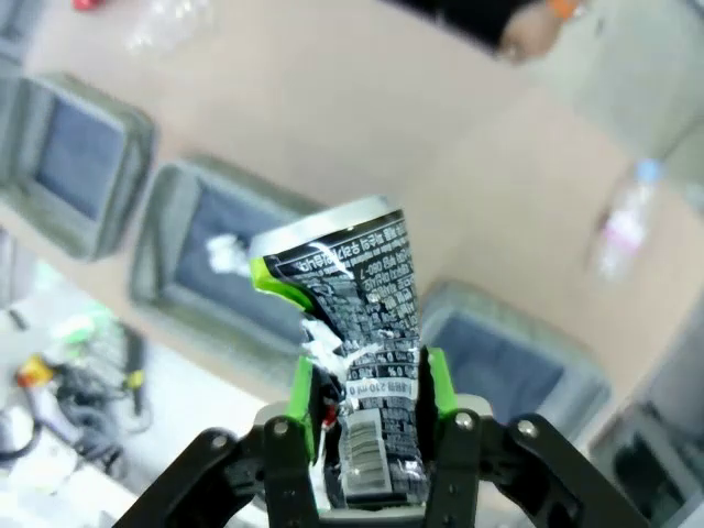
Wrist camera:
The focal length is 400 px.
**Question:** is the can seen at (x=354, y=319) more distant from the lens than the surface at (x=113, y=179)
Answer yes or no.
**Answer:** No.

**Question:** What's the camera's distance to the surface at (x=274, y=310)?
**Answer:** Around 54.7 cm.

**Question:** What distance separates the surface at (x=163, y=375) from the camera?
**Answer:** Around 79.4 cm.

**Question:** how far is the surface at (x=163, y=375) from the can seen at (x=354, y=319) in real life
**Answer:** Around 81.4 cm.

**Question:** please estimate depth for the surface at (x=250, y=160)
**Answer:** Around 49.8 cm.

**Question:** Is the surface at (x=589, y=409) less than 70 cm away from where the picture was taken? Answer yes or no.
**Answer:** Yes.

